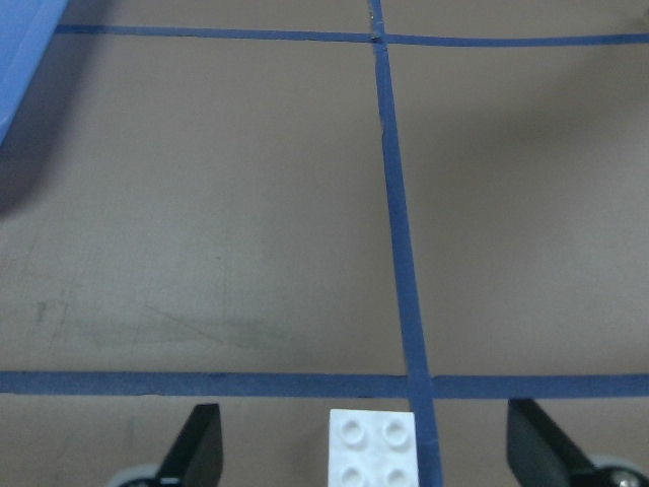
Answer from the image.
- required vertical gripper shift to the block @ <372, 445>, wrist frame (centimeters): down: 2
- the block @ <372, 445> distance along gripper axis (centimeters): 1
